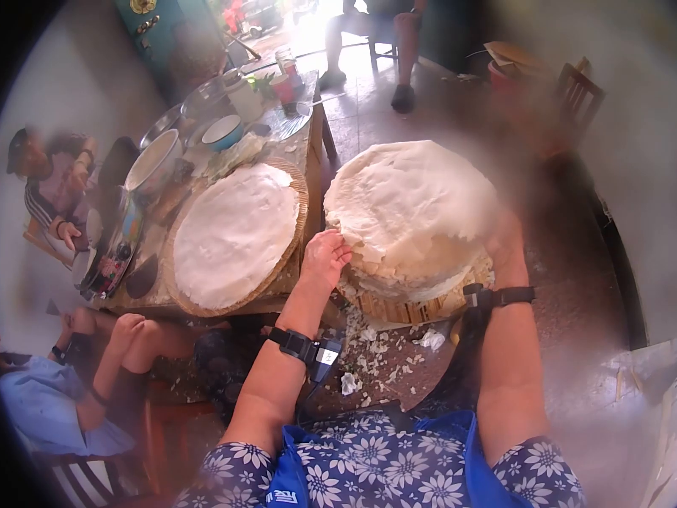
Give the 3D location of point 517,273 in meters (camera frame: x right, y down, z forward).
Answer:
(0.264, 0.030, 0.317)

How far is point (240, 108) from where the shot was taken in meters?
0.682

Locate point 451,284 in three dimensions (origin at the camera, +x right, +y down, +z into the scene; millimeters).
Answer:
(267, 75, 572)

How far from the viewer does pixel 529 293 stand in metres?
0.299

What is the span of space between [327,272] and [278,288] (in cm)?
11.6

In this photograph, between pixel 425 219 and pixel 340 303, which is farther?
pixel 340 303

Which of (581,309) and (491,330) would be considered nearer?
(491,330)

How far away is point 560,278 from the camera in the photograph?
738 mm

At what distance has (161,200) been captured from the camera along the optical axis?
675 mm

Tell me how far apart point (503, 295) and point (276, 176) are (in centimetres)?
51.1

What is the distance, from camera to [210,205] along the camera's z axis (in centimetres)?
56.9

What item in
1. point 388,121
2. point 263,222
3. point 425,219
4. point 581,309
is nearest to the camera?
point 425,219

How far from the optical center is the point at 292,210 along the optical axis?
1.673 ft

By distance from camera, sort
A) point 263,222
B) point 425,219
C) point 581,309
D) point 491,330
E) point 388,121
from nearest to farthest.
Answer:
point 491,330
point 425,219
point 263,222
point 581,309
point 388,121

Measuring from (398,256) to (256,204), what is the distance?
1.031 feet

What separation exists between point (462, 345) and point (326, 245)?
0.939ft

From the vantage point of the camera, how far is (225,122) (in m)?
0.659

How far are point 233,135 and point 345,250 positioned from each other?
1.687ft

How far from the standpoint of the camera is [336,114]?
4.651 ft

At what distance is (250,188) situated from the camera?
56.1 centimetres

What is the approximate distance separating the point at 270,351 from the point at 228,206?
0.357 m

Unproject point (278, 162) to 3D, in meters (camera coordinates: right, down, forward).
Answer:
(-0.153, -0.227, 0.609)

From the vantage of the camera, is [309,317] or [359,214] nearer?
[309,317]
